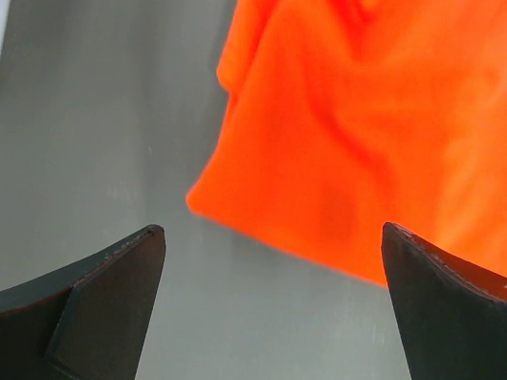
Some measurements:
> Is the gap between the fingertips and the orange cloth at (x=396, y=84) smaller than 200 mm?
Yes.
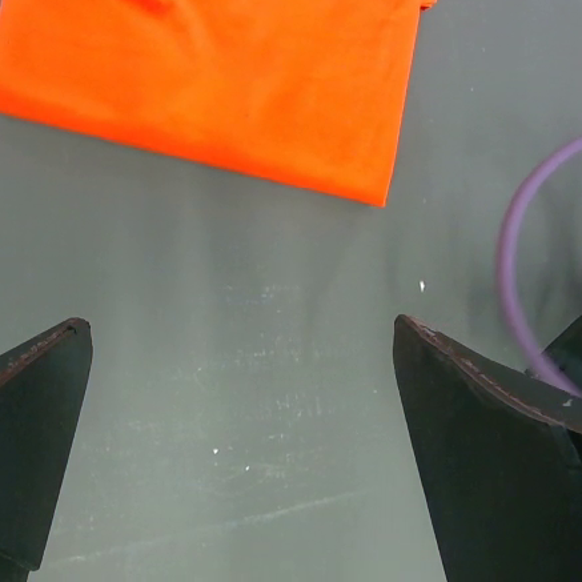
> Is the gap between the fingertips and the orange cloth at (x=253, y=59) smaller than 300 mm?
Yes.
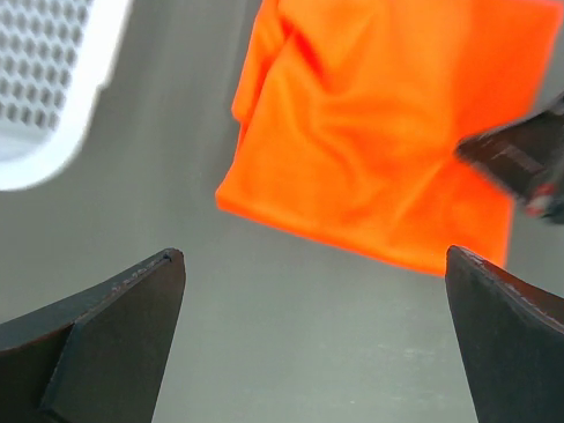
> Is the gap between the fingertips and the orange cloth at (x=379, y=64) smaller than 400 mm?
Yes.
